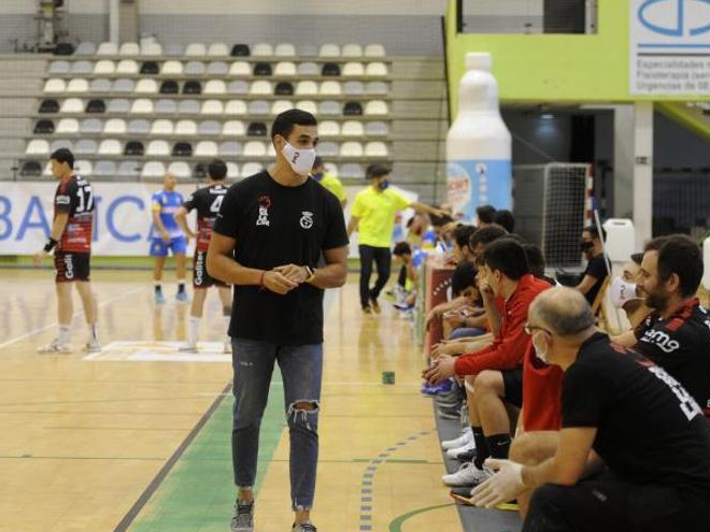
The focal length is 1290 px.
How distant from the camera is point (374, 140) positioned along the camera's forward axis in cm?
2724

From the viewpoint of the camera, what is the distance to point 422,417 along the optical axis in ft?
29.5

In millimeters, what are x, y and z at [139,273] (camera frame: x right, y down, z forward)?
(-3938, 138, 23499)

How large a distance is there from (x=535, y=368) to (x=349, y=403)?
14.7 ft

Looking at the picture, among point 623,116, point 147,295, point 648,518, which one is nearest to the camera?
point 648,518

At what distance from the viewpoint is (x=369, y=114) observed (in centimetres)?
2750

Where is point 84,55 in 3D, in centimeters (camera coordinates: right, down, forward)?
(-611, -476, 2900)

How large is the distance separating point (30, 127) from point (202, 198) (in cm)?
1647

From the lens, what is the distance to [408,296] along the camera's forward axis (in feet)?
55.9

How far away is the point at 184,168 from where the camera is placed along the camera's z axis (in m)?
25.8

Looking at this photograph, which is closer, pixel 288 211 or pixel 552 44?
pixel 288 211

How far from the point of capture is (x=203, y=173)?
81.7 ft

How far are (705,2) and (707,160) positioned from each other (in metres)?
5.66

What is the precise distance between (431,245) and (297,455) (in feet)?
32.5

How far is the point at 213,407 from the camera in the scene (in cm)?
931

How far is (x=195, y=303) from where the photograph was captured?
40.7 feet

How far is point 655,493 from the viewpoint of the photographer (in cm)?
416

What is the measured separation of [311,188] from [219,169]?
644 centimetres

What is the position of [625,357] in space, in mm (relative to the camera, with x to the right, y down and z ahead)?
(877, 297, 4229)

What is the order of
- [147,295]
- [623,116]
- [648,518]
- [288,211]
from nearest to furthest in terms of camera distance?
[648,518]
[288,211]
[147,295]
[623,116]

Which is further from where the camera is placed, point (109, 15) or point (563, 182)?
point (109, 15)

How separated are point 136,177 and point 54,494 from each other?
754 inches

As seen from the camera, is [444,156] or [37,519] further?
[444,156]
